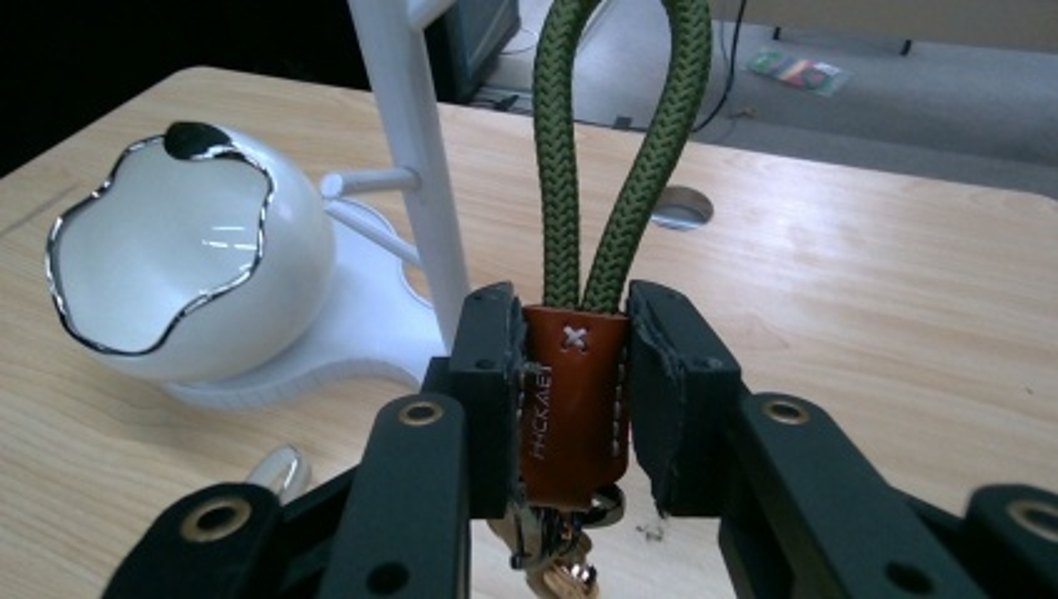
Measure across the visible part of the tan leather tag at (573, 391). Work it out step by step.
True span ≈ 3.8 cm
Edge pixels: (573, 313), (573, 510)
Apparent span = 510 − 313 = 197 px
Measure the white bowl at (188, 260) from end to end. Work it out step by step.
True span ≈ 12.4 cm
Edge pixels: (100, 358), (291, 161)
Apparent span = √((291 − 100)² + (358 − 161)²) = 274 px
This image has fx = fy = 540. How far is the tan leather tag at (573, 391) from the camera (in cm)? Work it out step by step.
Depth = focal length × true span / apparent span = 540 × 3.8 / 197 = 10.4 cm
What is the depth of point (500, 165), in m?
0.429
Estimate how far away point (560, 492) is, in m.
0.103
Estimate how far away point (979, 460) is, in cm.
25.3
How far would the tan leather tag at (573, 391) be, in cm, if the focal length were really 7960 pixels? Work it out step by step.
Depth = focal length × true span / apparent span = 7960 × 3.8 / 197 = 153.5 cm
